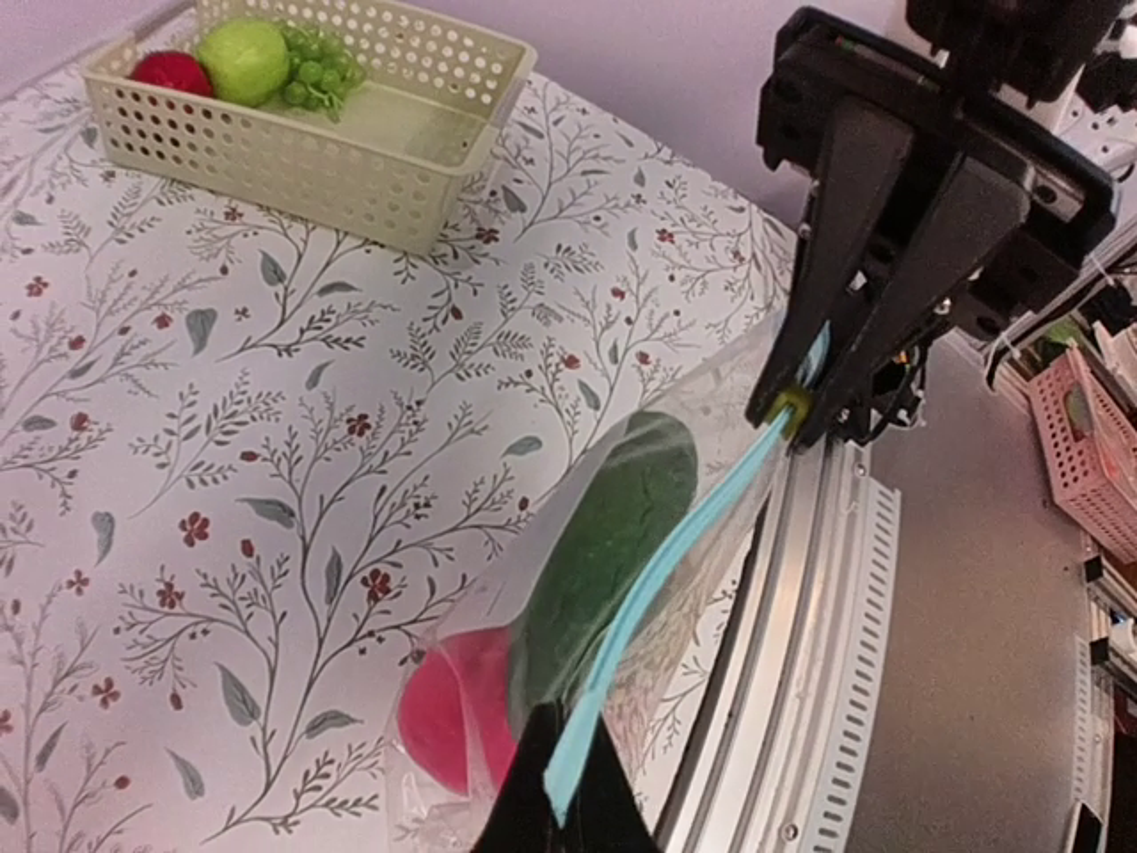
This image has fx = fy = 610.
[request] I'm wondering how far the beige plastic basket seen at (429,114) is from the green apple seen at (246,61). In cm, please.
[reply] Roughly 16.6 cm
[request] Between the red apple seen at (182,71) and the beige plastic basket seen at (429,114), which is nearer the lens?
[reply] The red apple
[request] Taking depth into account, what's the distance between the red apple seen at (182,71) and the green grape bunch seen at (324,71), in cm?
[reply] Roughly 12.4 cm
